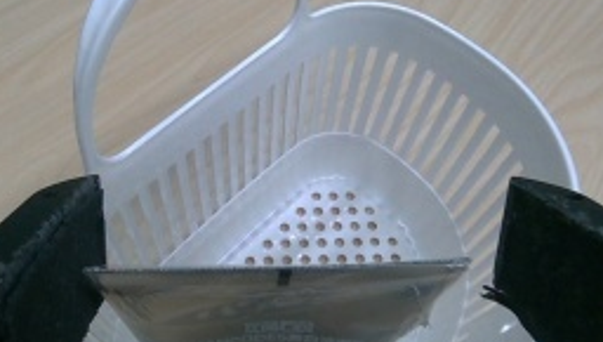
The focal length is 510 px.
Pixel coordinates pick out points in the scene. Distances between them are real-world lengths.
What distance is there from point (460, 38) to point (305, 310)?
0.448 ft

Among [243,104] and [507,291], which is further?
[243,104]

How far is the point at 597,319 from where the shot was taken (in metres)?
0.079

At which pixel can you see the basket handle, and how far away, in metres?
(116, 1), 0.108 metres

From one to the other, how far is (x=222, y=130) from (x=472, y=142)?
9.4 centimetres

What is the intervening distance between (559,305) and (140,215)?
122 mm

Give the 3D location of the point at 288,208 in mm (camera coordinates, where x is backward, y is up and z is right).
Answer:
(-251, -18, -7)

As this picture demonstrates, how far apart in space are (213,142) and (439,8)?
23.6cm

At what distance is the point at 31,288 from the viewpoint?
0.217ft

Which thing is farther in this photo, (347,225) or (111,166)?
(347,225)

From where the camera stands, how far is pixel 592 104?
316 millimetres

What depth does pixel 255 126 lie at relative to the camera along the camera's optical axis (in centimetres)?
19.5

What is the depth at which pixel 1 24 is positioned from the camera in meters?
0.304

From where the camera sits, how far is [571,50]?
1.119 ft

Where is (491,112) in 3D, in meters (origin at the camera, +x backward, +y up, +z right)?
(-0.185, 0.021, 0.066)

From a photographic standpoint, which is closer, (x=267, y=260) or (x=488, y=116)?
(x=488, y=116)

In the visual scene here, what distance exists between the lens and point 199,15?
12.86 inches

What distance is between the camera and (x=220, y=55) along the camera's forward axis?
0.309 metres
